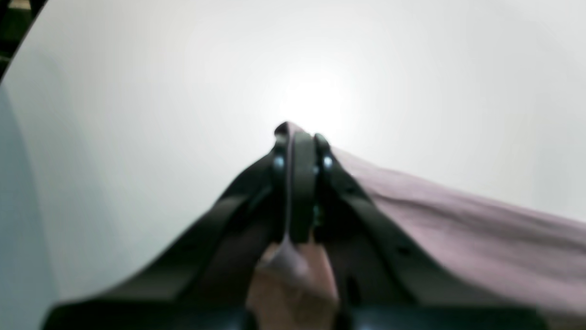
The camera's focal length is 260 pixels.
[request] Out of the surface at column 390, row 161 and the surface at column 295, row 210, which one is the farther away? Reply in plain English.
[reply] The surface at column 390, row 161 is further.
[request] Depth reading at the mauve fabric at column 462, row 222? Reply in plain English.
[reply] 0.185 metres, roughly.
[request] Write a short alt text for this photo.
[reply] A dark gripper reaches in from the bottom and meets a piece of pinkish cloth on a bright, pale surface.
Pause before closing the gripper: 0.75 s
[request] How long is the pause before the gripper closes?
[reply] The pause before the gripper closes is 0.75 s.
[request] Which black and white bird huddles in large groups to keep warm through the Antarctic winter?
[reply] The emperor penguin
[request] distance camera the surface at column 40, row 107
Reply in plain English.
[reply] The depth is 0.221 metres.
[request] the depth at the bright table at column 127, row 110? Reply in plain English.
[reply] Somewhere near 0.221 metres.
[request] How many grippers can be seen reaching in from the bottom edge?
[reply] Just one
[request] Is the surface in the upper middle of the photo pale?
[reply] Yes, the surface there is very pale, almost white.
